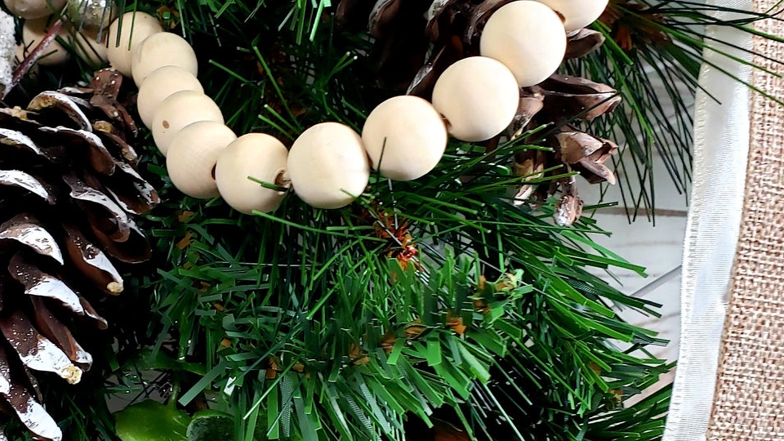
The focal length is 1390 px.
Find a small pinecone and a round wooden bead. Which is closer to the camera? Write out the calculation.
Small pinecone: pixel (16, 269), depth ≈ 27.0 cm
Round wooden bead: pixel (476, 98), depth ≈ 24.3 cm
Comparison: 24.3 < 27.0
Closer: round wooden bead
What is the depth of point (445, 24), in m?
0.26
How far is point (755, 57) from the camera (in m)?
0.29
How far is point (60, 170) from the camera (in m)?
0.28
